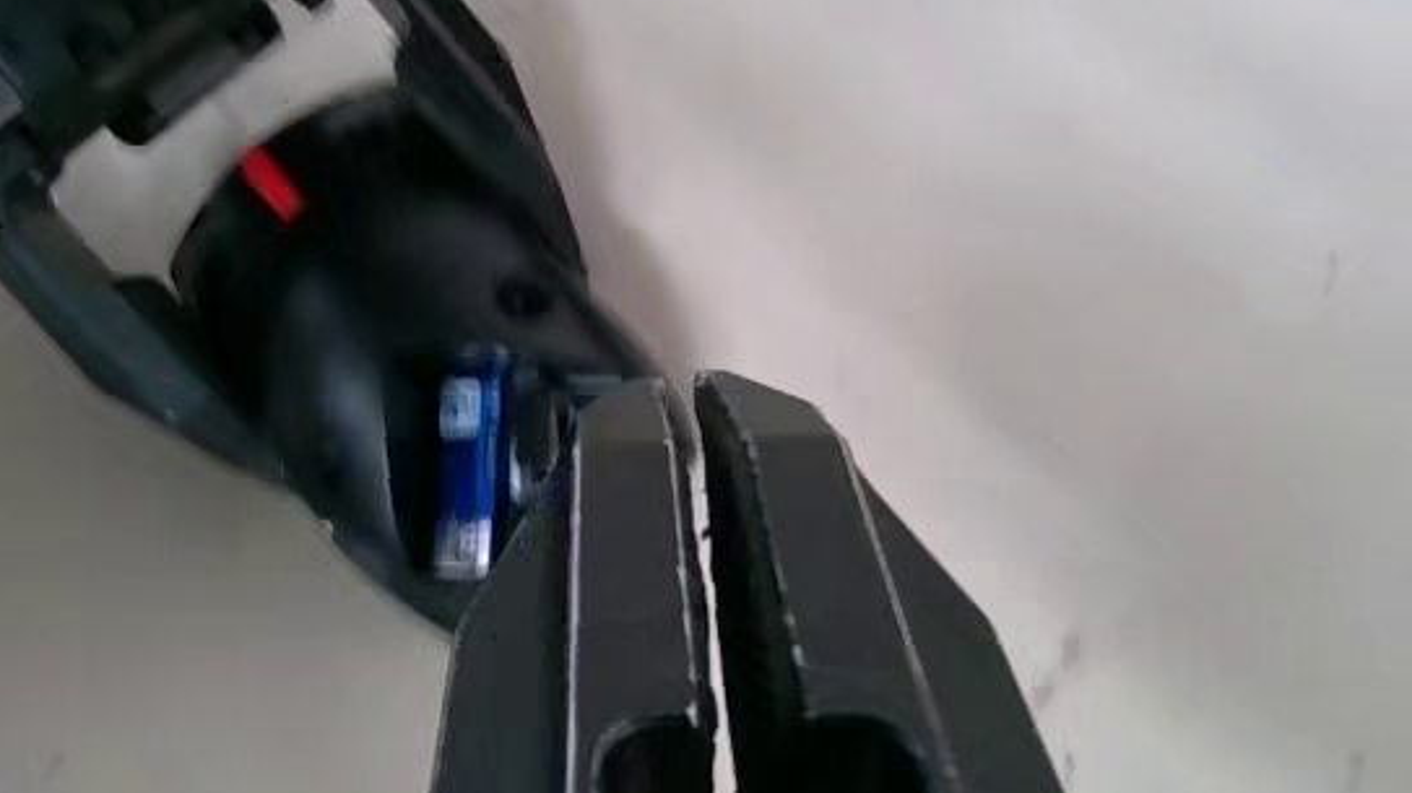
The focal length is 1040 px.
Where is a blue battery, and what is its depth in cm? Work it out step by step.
Location: (471, 393)
Endpoints: (468, 581), (476, 360)
Size in the image = sqrt((476 - 468)^2 + (581 - 360)^2) = 221 px
Real size ≈ 3.6 cm
Depth = focal length * real size / size in the image = 1040 * 3.6 / 221 = 16.9 cm
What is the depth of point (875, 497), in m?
0.074
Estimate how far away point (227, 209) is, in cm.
18.8
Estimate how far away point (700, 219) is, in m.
0.195
